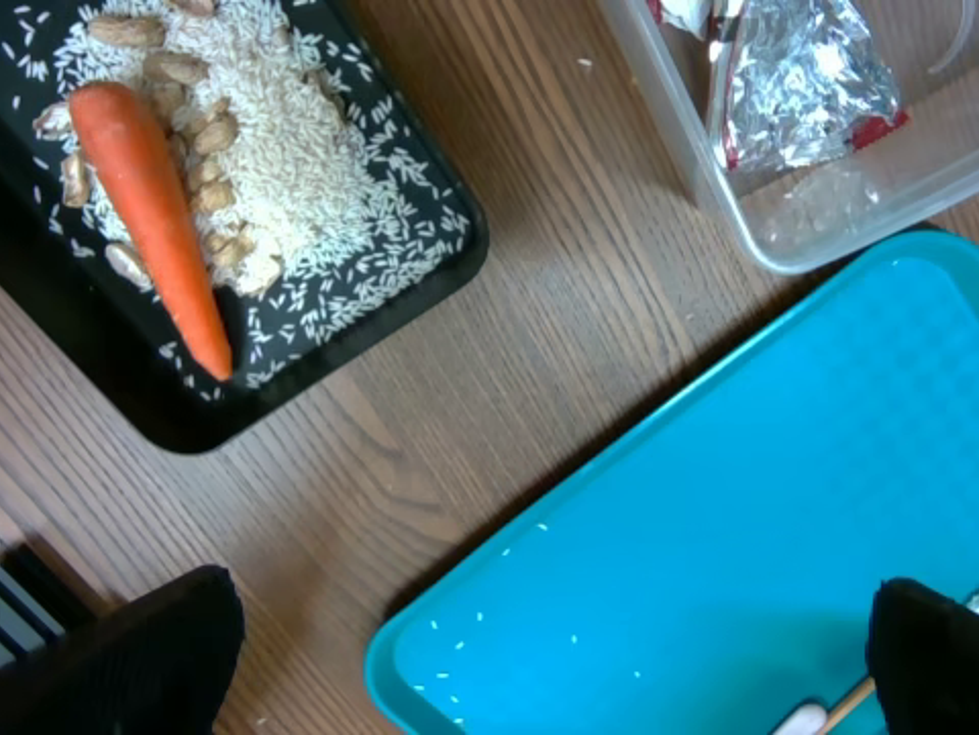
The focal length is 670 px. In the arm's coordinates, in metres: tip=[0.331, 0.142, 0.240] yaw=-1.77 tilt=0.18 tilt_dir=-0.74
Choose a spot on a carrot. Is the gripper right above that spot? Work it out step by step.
Carrot: at (117, 125)
Where the gripper would land: (510, 287)
Error right in the picture ≈ -0.155 m
Error up in the picture ≈ 0.072 m
Picture right, in the arm's axes = (cos(yaw), sin(yaw)) = (cos(-1.77), sin(-1.77)) = (-0.198, -0.980)
Picture up, in the arm's axes = (-sin(yaw), cos(yaw)) = (0.980, -0.198)
Move = error right * picture right + error up * picture up = -0.155 * (-0.198, -0.980) + 0.072 * (0.980, -0.198) = (0.101, 0.138) m
New position = tip + move = (0.331, 0.142) + (0.101, 0.138) = (0.432, 0.280) m
Length of the move = sqrt(0.101^2 + 0.138^2) = 0.171 m
Lined up (within 0.02 m)? 0.171 >= 0.02, so no
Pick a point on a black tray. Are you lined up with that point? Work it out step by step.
Black tray: at (113, 329)
Where the gripper would land: (510, 287)
Error right in the picture ≈ -0.189 m
Error up in the picture ≈ -0.018 m
Picture right, in the arm's axes = (cos(yaw), sin(yaw)) = (cos(-1.77), sin(-1.77)) = (-0.198, -0.980)
Picture up, in the arm's axes = (-sin(yaw), cos(yaw)) = (0.980, -0.198)
Move = error right * picture right + error up * picture up = -0.189 * (-0.198, -0.980) + (-0.018) * (0.980, -0.198) = (0.020, 0.189) m
New position = tip + move = (0.331, 0.142) + (0.020, 0.189) = (0.351, 0.331) m
Length of the move = sqrt(0.020^2 + 0.189^2) = 0.190 m
Lined up (within 0.02 m)? 0.190 >= 0.02, so no
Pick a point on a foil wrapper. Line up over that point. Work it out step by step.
Foil wrapper: at (806, 90)
Where the gripper would land: (510, 287)
Error right in the picture ≈ 0.127 m
Error up in the picture ≈ 0.091 m
Picture right, in the arm's axes = (cos(yaw), sin(yaw)) = (cos(-1.77), sin(-1.77)) = (-0.198, -0.980)
Picture up, in the arm's axes = (-sin(yaw), cos(yaw)) = (0.980, -0.198)
Move = error right * picture right + error up * picture up = 0.127 * (-0.198, -0.980) + 0.091 * (0.980, -0.198) = (0.064, -0.142) m
New position = tip + move = (0.331, 0.142) + (0.064, -0.142) = (0.395, 0.000) m
Length of the move = sqrt(0.064^2 + (-0.142)^2) = 0.156 m
Lined up before moving (within 0.02 m)? 0.156 >= 0.02, so no
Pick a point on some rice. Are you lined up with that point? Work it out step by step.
Rice: at (313, 205)
Where the gripper would land: (510, 287)
Error right in the picture ≈ -0.092 m
Error up in the picture ≈ 0.040 m
Picture right, in the arm's axes = (cos(yaw), sin(yaw)) = (cos(-1.77), sin(-1.77)) = (-0.198, -0.980)
Picture up, in the arm's axes = (-sin(yaw), cos(yaw)) = (0.980, -0.198)
Move = error right * picture right + error up * picture up = -0.092 * (-0.198, -0.980) + 0.040 * (0.980, -0.198) = (0.057, 0.082) m
New position = tip + move = (0.331, 0.142) + (0.057, 0.082) = (0.388, 0.224) m
Length of the move = sqrt(0.057^2 + 0.082^2) = 0.100 m
Lined up (within 0.02 m)? 0.100 >= 0.02, so no
